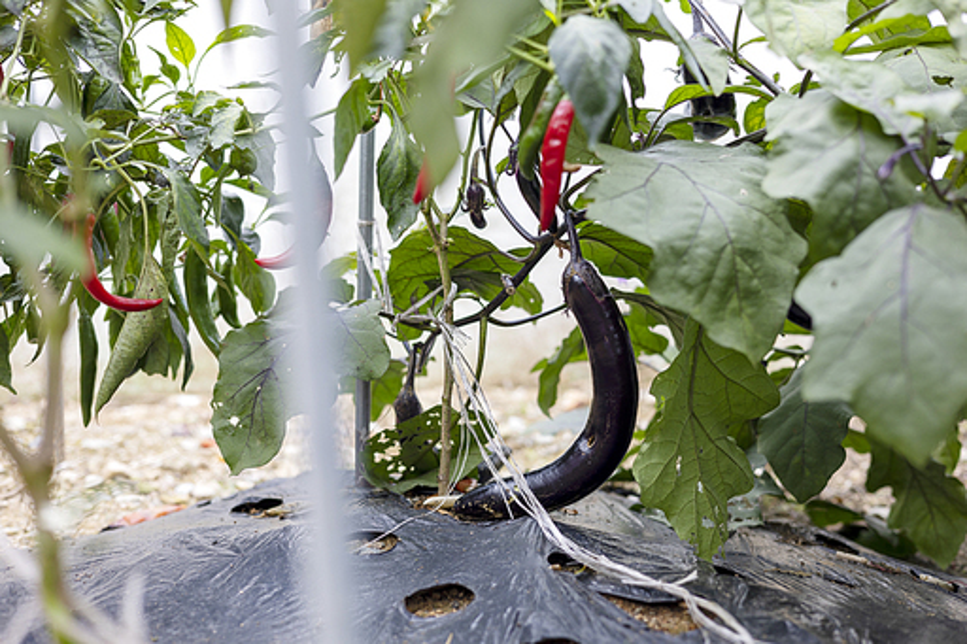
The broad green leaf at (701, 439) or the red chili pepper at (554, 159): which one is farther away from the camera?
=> broad green leaf
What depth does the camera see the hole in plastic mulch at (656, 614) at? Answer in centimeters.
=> 59.8
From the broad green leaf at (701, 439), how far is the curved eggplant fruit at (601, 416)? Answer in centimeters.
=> 8.9
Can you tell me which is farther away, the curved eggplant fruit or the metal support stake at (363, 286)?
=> metal support stake
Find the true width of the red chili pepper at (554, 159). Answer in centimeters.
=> 1.7
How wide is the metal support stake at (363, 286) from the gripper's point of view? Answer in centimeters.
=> 1.7
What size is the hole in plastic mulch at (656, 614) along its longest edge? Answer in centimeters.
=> 7.6
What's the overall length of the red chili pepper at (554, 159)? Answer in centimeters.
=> 9.7
